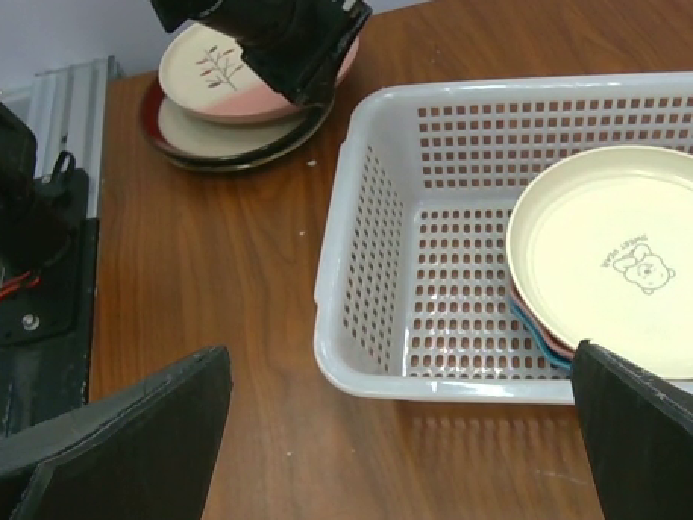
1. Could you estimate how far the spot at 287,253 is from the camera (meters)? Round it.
0.54 m.
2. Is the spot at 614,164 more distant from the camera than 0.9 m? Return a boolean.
False
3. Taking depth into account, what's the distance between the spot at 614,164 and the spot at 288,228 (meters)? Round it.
0.29 m.
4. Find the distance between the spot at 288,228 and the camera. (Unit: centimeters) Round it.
56 cm.
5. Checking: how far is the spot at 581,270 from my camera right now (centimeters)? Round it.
42 cm.
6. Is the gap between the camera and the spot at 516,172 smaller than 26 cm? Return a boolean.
False
